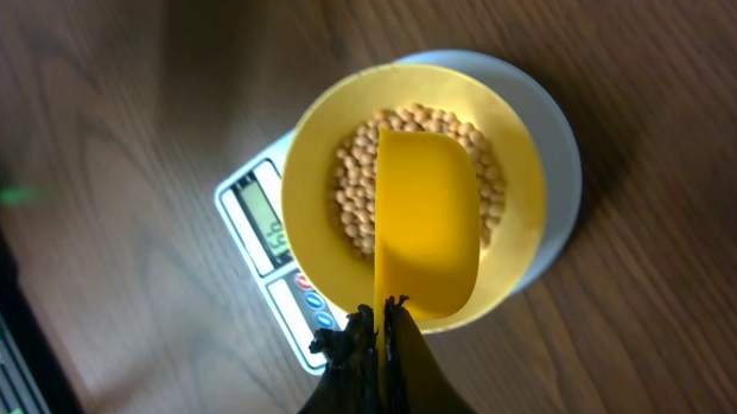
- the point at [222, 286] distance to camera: 30 centimetres.
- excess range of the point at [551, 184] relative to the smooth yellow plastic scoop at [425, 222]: 8 centimetres.
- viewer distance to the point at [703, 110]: 20 centimetres.
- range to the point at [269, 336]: 29 centimetres.
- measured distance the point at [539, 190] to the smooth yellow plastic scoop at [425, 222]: 7 centimetres.
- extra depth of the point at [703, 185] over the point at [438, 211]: 9 centimetres.
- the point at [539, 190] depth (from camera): 15 centimetres.
